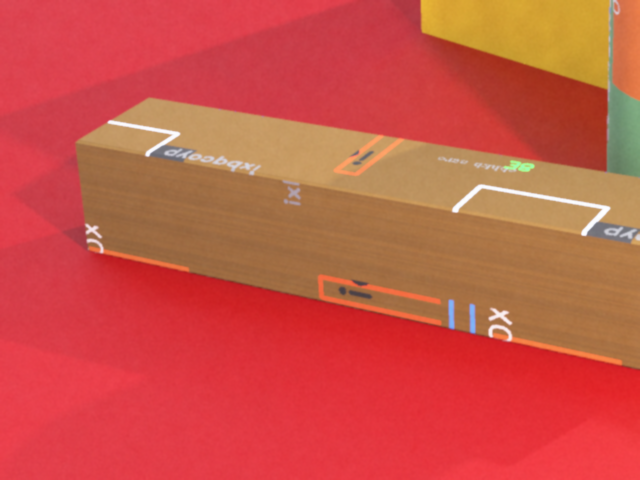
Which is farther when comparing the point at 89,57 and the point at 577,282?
the point at 89,57

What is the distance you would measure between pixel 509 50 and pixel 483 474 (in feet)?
0.997

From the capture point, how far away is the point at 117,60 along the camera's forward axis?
74.1 centimetres

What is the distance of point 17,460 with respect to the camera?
18.27 inches

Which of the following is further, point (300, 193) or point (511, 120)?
point (511, 120)

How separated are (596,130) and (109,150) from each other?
191 millimetres

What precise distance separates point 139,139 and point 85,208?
0.031m

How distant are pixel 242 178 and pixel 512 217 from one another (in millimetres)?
88

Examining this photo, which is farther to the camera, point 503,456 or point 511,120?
point 511,120

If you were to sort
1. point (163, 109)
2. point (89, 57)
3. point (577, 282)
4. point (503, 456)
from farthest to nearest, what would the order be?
point (89, 57), point (163, 109), point (577, 282), point (503, 456)

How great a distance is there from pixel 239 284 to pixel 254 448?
0.313ft

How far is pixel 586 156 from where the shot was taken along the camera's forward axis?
2.048 ft

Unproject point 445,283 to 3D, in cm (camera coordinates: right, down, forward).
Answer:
(3.6, 1.3, 50.9)

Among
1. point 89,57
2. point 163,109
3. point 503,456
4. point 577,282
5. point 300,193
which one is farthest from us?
point 89,57

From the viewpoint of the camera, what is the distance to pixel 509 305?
0.501 m

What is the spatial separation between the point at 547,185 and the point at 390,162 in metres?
0.050

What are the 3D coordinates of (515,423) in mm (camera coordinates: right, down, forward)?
(52, 48, 467)

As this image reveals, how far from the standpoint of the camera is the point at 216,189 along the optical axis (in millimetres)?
538

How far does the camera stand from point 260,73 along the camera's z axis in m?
0.718

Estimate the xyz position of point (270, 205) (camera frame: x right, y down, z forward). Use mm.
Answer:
(-15, -10, 530)

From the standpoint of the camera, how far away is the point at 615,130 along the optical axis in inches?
21.87

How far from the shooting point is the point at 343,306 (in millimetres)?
532

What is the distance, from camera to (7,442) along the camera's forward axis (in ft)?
1.550
